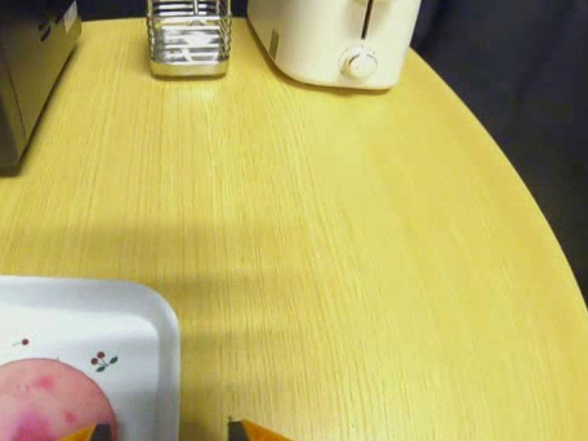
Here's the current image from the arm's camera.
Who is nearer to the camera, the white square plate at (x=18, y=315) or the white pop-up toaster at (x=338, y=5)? The white square plate
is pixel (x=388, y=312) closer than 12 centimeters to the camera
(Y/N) N
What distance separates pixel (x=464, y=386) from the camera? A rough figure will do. Around 22 centimeters
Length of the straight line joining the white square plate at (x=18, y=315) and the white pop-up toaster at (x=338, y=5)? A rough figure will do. Around 36 centimeters
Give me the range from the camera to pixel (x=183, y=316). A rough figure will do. Around 22 centimeters
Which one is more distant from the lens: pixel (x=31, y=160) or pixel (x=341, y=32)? Pixel (x=341, y=32)
